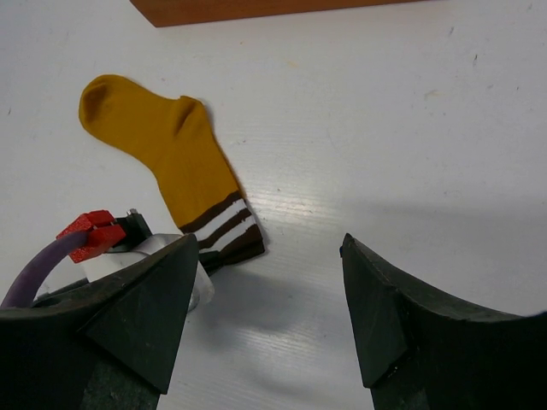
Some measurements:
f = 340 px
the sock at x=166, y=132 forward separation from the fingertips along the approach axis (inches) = 8.9
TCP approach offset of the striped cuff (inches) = 4.4
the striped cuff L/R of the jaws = left
